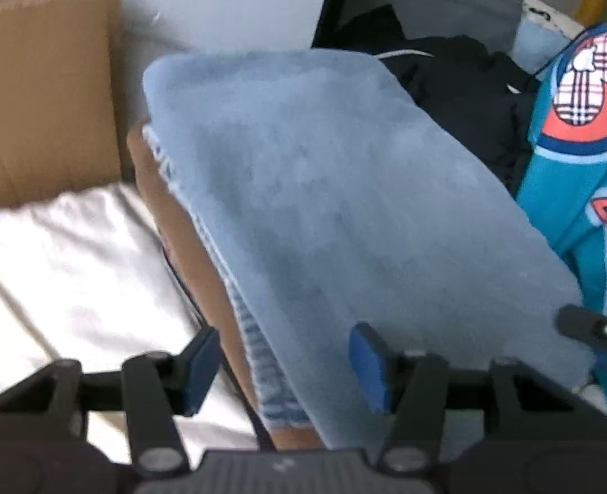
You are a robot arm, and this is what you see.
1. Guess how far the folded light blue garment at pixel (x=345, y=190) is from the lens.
That's 0.246 m.
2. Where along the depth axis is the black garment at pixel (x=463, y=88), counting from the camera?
0.482 m, roughly.
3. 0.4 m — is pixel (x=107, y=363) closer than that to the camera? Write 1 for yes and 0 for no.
1
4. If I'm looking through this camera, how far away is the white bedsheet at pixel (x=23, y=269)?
0.277 m or so.
